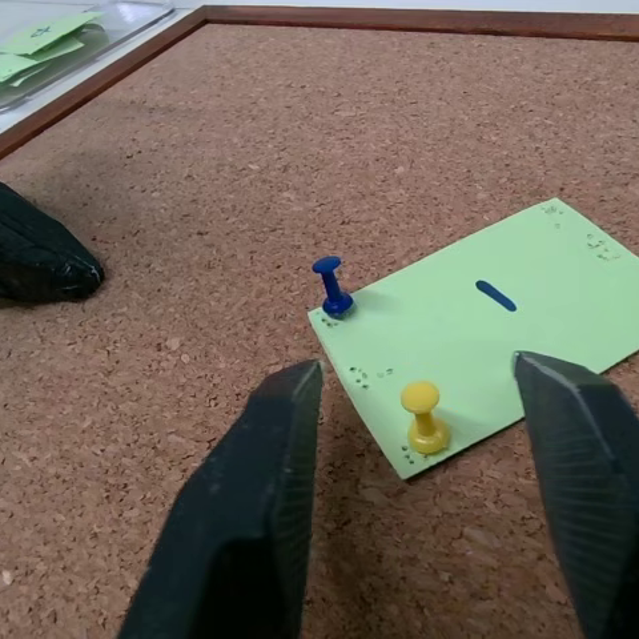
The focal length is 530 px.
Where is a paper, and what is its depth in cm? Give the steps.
Location: (590, 302)
Endpoints: (351, 399), (628, 253)
Size in the image = sqrt((628 - 351)^2 + (399 - 253)^2) = 313 px
Real size ≈ 7.4 cm
Distance = focal length * real size / size in the image = 530 * 7.4 / 313 = 12.5 cm
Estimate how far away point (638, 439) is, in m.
0.07
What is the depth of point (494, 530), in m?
0.09
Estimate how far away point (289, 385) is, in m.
0.10
